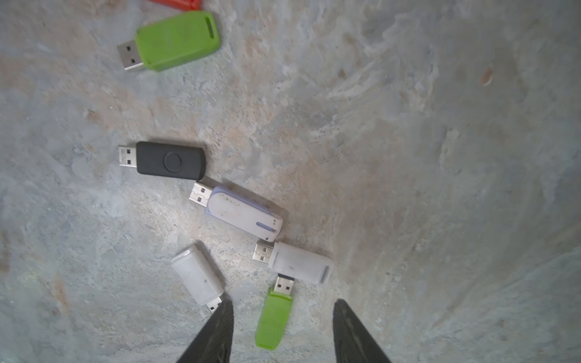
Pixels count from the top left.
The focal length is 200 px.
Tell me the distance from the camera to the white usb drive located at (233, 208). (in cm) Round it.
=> 13cm
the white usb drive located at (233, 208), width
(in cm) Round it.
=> 2cm
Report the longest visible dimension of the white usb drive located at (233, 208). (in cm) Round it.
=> 6cm
